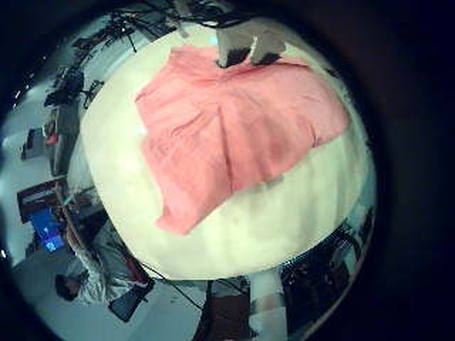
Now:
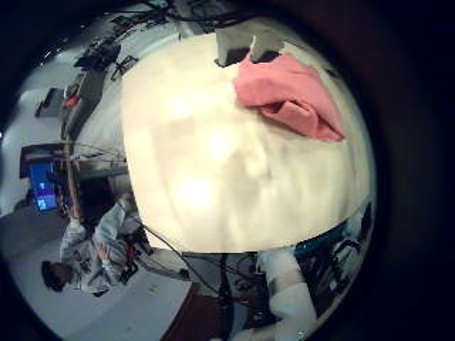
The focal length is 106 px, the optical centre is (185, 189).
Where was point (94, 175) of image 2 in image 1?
[92, 212]
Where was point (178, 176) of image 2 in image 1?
[149, 227]
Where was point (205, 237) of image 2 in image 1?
[188, 270]
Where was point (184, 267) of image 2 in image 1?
hidden
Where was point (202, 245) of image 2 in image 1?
[188, 275]
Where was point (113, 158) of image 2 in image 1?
hidden
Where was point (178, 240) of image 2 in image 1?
[168, 272]
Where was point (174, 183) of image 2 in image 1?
[148, 232]
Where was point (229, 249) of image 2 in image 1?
[211, 276]
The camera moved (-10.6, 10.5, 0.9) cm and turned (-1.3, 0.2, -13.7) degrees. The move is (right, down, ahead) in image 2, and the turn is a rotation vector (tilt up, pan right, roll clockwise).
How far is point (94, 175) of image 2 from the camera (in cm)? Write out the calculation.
In image 1: (92, 212)
Lens distortion: too large to triangulate
Depth by eye: about 77.6 cm
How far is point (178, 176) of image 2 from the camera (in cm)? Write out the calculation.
In image 1: (149, 227)
Lens distortion: small
Corrected for the turn = (149, 227) rotated by (1.3, -0.2, 13.7) degrees = (141, 215)
Shift in y = 215 - 176 = 39 px
Pixels from centre = 215 - 189 = 26 px
Depth = (focal length * move down - pixels from centre * move ahead) / shift = (106 * 10.5 - 26 * 0.9) / 39 = (1113 - 23.4) / 39 = 1089.6 / 39 = 27.9 cm
